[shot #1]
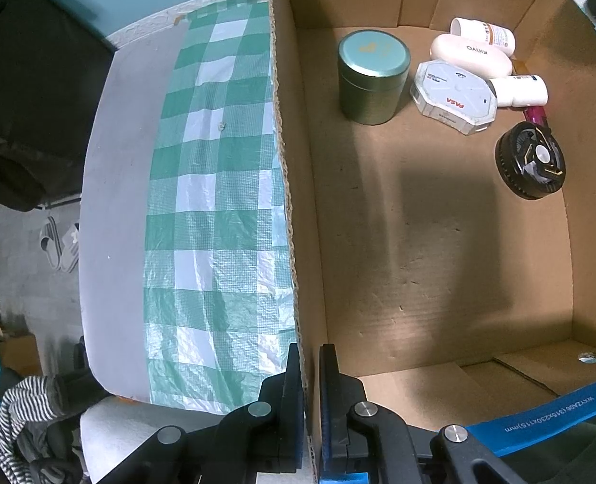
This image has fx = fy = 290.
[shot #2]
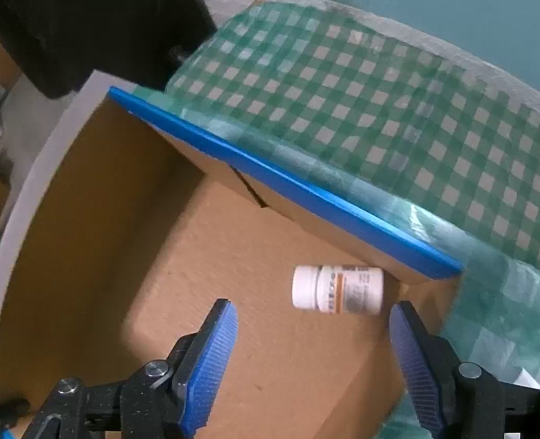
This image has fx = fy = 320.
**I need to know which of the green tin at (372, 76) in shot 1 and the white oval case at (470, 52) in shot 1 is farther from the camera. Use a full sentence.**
Of the two, the green tin at (372, 76) in shot 1 and the white oval case at (470, 52) in shot 1, the farther is the white oval case.

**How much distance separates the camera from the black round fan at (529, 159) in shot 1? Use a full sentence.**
The black round fan at (529, 159) in shot 1 has a depth from the camera of 158 mm.

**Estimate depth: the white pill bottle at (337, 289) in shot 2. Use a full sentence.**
The z-distance from the camera to the white pill bottle at (337, 289) in shot 2 is 190 mm.

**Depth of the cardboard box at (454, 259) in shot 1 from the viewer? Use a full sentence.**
The distance from the camera to the cardboard box at (454, 259) in shot 1 is 185 mm.

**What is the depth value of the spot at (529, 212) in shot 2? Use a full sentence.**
Measured from the camera, the spot at (529, 212) in shot 2 is 476 mm away.

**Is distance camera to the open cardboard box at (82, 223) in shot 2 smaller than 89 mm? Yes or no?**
no

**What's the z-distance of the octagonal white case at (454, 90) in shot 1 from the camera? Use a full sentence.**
From the look of it, the octagonal white case at (454, 90) in shot 1 is 175 mm from the camera.

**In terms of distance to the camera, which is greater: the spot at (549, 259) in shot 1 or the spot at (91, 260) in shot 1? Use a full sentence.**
Between the spot at (549, 259) in shot 1 and the spot at (91, 260) in shot 1, the one lying at greater depth is the spot at (91, 260) in shot 1.

